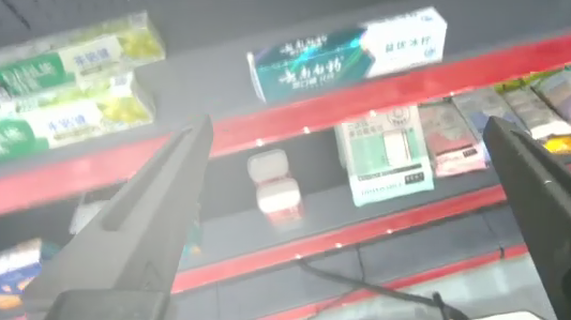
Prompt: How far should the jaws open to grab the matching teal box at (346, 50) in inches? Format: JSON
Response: {"answer_in": 2.3}

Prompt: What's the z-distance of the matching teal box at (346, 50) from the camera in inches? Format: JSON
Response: {"answer_in": 14.6}

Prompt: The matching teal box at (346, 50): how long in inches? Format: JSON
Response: {"answer_in": 8.7}

